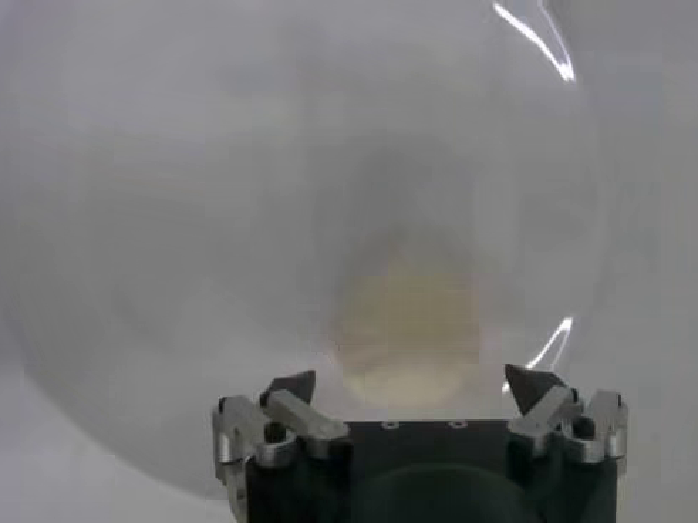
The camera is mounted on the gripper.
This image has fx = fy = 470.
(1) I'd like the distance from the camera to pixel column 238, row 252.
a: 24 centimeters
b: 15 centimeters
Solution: a
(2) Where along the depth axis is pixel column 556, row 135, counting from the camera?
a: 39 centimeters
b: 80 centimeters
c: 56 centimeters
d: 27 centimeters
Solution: d
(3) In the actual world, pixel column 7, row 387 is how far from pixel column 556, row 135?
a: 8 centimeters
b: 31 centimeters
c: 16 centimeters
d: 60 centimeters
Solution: b
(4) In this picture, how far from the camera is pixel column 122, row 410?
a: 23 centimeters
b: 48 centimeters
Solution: a
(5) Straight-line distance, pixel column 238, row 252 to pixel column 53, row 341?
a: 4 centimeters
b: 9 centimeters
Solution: b
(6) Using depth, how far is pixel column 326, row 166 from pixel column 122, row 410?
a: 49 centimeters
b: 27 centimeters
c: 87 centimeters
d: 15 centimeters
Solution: d
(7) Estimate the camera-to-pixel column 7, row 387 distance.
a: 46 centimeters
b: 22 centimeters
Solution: b
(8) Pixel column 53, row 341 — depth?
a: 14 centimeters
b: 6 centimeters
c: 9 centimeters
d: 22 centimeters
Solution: d
